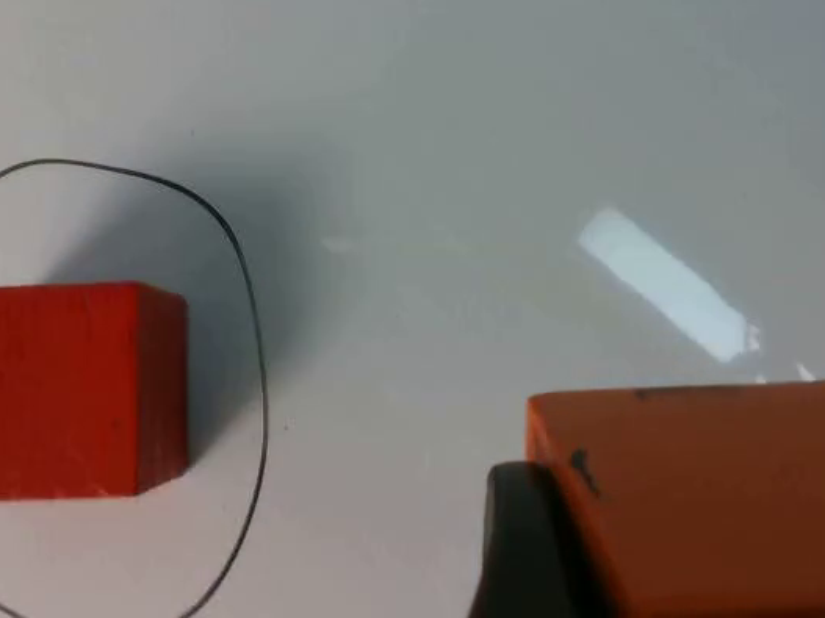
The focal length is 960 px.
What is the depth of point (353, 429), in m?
0.28
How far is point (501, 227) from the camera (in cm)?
29.2
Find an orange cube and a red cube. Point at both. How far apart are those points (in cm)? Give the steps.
Orange cube: pixel (725, 492), depth ≈ 9.3 cm
Red cube: pixel (54, 391), depth ≈ 22.5 cm
Difference in the image plane ≈ 11.2 cm
Depth difference = 22.5 - 9.3 = 13.2 cm
Distance = √(difference in the image plane² + depth difference²) = √(11.2² + 13.2²) = 17.3 cm
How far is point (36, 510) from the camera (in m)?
0.28
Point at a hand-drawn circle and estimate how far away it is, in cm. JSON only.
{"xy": [248, 323], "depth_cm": 28.8}
